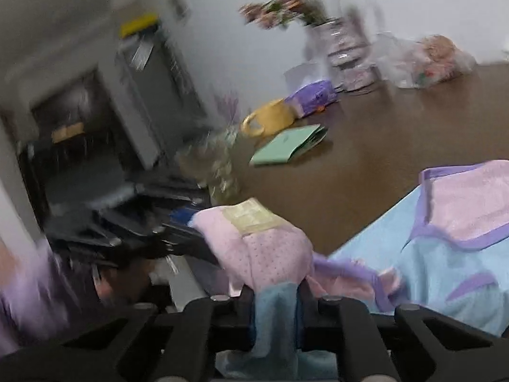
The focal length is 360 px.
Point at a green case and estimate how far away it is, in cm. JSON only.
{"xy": [291, 143], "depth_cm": 69.3}
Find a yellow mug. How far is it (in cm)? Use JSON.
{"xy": [272, 117], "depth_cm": 99.1}
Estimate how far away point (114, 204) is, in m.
0.250
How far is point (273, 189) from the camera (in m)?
0.550
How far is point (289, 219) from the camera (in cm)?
42.2
